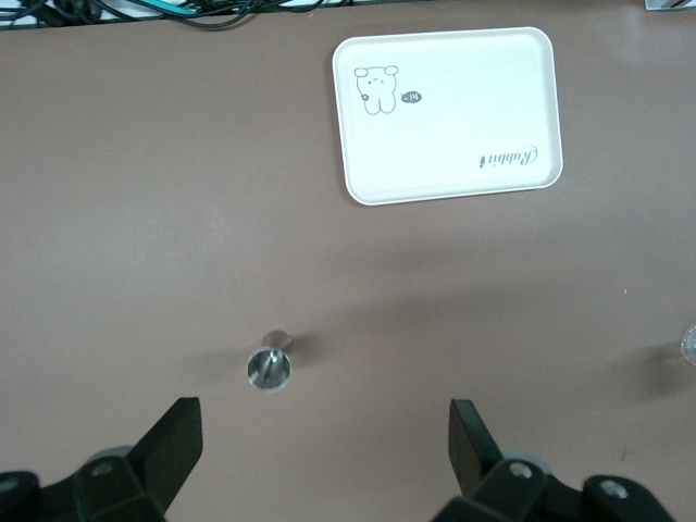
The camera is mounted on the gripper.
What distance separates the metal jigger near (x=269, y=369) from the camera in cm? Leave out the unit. 47.0
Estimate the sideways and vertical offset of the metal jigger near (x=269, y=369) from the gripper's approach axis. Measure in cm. 8.2 left / 8.0 down
